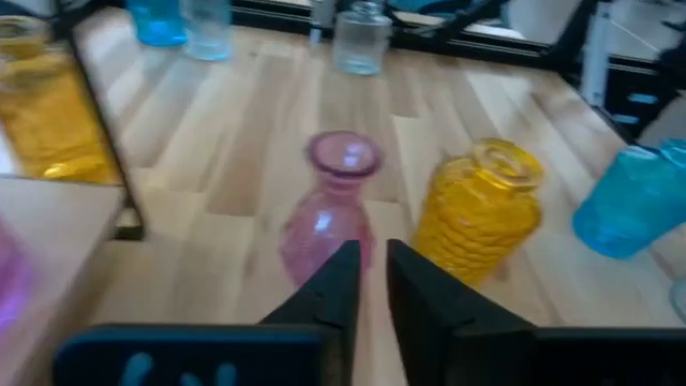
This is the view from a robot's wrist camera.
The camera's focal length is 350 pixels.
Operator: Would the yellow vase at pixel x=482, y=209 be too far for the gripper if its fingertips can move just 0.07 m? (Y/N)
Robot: Y
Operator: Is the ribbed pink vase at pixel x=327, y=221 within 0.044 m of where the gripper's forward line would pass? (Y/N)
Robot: Y
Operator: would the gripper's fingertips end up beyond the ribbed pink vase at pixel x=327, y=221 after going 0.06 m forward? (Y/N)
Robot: N
